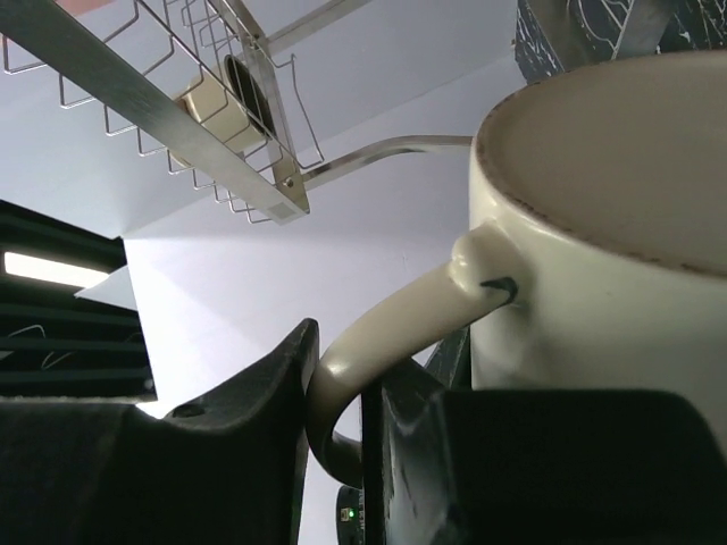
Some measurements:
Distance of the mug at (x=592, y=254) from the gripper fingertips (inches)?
~3.6 in
